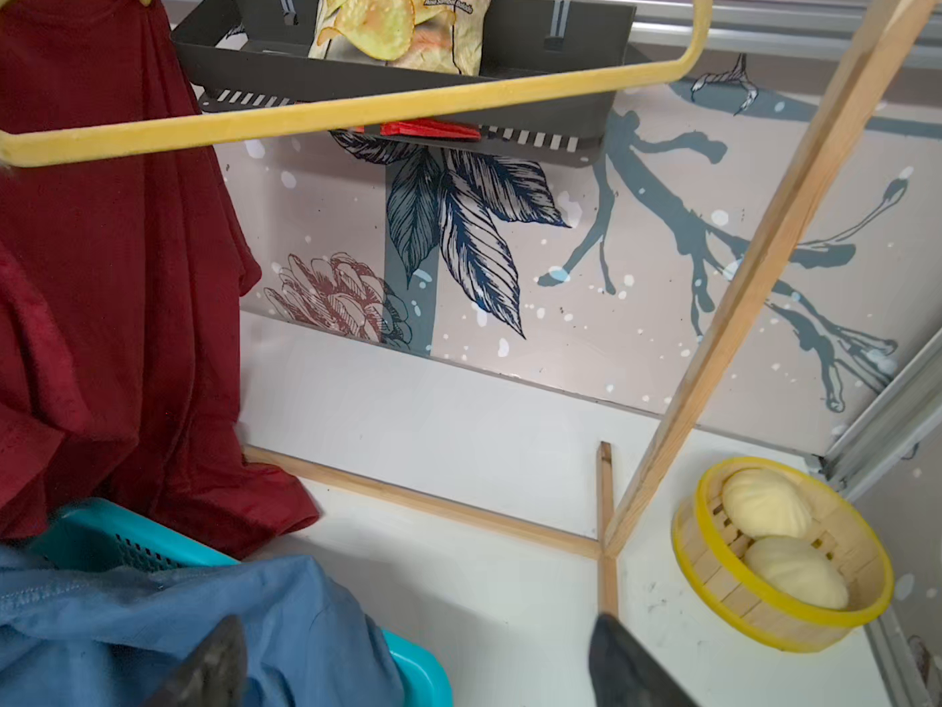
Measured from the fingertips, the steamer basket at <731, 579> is 18in away.
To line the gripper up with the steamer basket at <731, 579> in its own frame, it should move 11in right and 10in down.
